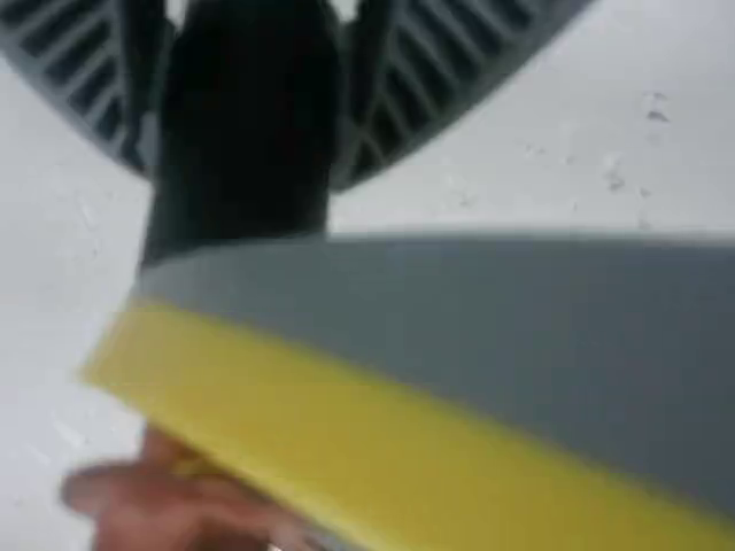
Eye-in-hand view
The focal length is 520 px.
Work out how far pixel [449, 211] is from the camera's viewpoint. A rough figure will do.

about 13 inches

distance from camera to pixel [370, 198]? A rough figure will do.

about 13 inches

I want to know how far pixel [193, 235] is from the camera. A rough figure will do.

about 3 inches

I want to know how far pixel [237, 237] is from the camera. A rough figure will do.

about 3 inches

